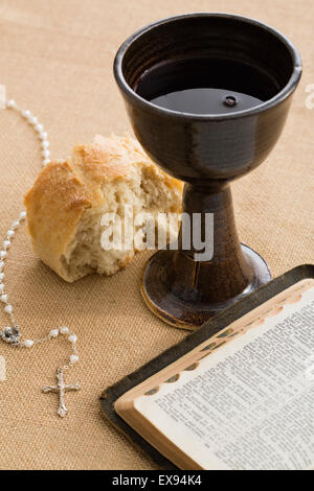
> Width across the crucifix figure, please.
0.019 m
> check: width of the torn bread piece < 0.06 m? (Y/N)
N
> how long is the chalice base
0.078 m
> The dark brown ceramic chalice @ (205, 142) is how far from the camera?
0.587 m
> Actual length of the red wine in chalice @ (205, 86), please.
0.079 m
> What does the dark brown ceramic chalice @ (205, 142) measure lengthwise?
0.177 m
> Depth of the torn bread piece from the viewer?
0.664 m
